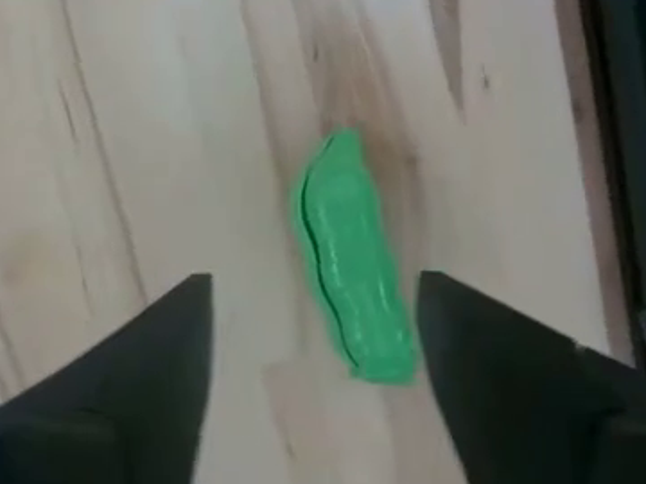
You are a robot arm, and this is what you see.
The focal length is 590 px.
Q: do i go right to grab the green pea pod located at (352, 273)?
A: Yes.
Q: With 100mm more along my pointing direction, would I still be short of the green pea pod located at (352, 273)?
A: No.
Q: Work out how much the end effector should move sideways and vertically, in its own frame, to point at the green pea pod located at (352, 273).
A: Right 22mm, down 41mm.
